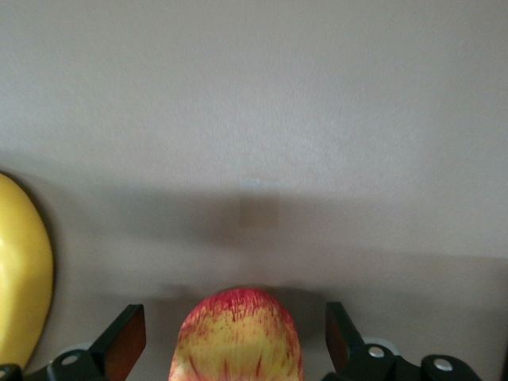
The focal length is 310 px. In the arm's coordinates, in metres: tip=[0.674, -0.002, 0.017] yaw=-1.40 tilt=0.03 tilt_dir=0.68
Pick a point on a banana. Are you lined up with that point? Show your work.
Banana: pixel (23, 270)
Where the gripper would land: (237, 310)
Gap right in the image ≈ -0.115 m
Gap up in the image ≈ 0.023 m
Image right, in the arm's axes = (cos(yaw), sin(yaw)) = (cos(-1.40), sin(-1.40)) = (0.170, -0.985)
Image up, in the arm's axes = (-sin(yaw), cos(yaw)) = (0.985, 0.170)
Move = gap right × image right + gap up × image up = -0.115 × (0.170, -0.985) + 0.023 × (0.985, 0.170) = (0.003, 0.117) m
New position = tip + move = (0.674, -0.002) + (0.003, 0.117) = (0.677, 0.115) m
Distance to move = √(0.003² + 0.117²) = 0.117 m
Lined up (within 0.02 m)? 0.117 ≥ 0.02, so no
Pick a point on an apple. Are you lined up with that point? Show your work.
Apple: pixel (235, 337)
Where the gripper would land: (237, 310)
Gap right in the image ≈ 0.002 m
Gap up in the image ≈ -0.002 m
Image right, in the arm's axes = (cos(yaw), sin(yaw)) = (cos(-1.40), sin(-1.40)) = (0.170, -0.985)
Image up, in the arm's axes = (-sin(yaw), cos(yaw)) = (0.985, 0.170)
Move = gap right × image right + gap up × image up = 0.002 × (0.170, -0.985) + (-0.002) × (0.985, 0.170) = (-0.002, -0.002) m
New position = tip + move = (0.674, -0.002) + (-0.002, -0.002) = (0.672, -0.004) m
Distance to move = √((-0.002)² + (-0.002)²) = 0.003 m
Lined up (within 0.02 m)? 0.003 < 0.02, so yes
